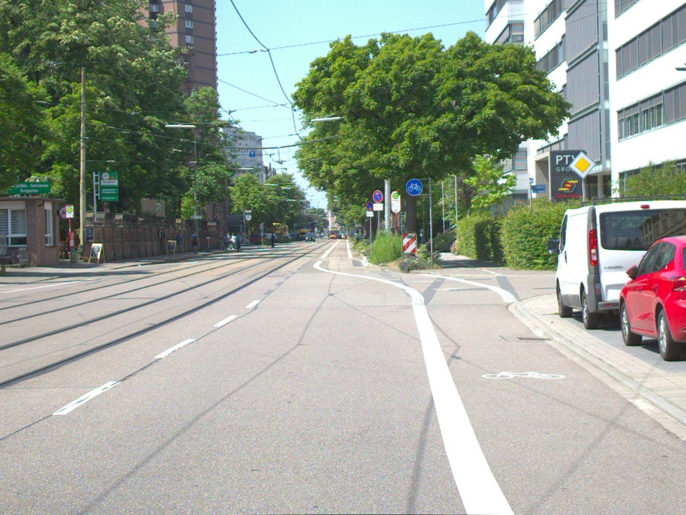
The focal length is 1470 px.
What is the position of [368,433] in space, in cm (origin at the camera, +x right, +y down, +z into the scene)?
(20, 135, 1136)

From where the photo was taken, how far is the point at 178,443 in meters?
10.8

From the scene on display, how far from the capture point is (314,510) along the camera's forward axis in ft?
26.9

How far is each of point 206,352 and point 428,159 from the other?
34.3 metres

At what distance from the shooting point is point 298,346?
2015 cm

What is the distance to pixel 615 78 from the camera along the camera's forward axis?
7630 centimetres

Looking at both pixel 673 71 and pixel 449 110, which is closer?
pixel 449 110

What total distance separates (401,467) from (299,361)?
8.35 meters

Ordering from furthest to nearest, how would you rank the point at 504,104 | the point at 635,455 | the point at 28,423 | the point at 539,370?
the point at 504,104
the point at 539,370
the point at 28,423
the point at 635,455

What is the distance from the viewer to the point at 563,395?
14.1 meters

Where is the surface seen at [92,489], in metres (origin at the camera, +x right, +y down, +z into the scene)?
(-1.49, 1.37, 8.76)

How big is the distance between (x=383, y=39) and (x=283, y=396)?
4674 centimetres

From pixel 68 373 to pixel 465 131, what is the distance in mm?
37823

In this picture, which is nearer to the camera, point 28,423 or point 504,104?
point 28,423

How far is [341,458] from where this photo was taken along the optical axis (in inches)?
399

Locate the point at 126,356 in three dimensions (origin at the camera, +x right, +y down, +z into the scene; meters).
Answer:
(-2.73, 1.24, 18.57)

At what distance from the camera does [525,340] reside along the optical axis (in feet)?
70.4

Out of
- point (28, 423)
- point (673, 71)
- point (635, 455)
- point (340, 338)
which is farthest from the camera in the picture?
point (673, 71)

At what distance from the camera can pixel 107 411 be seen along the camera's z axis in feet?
41.2

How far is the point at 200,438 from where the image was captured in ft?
36.3

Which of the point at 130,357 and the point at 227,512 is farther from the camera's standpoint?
the point at 130,357

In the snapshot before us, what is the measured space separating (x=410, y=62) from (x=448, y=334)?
107ft

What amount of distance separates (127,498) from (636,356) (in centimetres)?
1076
